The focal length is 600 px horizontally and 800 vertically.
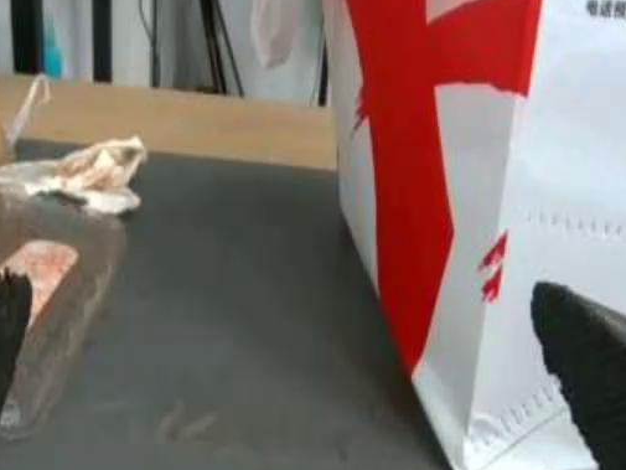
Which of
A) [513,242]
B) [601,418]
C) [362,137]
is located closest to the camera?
[601,418]

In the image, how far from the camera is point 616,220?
0.272m

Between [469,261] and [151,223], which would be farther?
[151,223]

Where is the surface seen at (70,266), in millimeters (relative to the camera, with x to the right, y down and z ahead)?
(-167, 15, 393)

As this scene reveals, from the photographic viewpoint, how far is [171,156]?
603mm

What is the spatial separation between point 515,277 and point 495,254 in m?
0.012

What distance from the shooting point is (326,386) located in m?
0.346

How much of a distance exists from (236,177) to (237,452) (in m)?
0.315

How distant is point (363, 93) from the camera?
32.4cm

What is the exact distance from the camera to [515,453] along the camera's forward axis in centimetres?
30.1

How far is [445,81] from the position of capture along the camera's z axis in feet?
0.889

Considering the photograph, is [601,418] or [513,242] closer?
[601,418]

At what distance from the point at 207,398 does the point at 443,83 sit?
0.550 feet

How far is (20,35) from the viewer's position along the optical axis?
0.947m

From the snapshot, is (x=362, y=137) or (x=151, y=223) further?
(x=151, y=223)

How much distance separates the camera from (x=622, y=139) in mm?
263

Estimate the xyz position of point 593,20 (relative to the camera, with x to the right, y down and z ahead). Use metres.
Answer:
(0.106, -0.061, 0.249)

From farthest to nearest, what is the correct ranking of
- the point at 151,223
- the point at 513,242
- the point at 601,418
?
1. the point at 151,223
2. the point at 513,242
3. the point at 601,418

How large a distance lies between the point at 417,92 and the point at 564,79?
6.0 centimetres

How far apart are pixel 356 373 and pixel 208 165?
292 millimetres

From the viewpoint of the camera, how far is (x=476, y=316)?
0.916 ft

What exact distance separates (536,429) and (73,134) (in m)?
0.513

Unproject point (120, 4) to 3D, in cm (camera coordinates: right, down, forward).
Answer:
(-59.4, -53.3, 182.0)
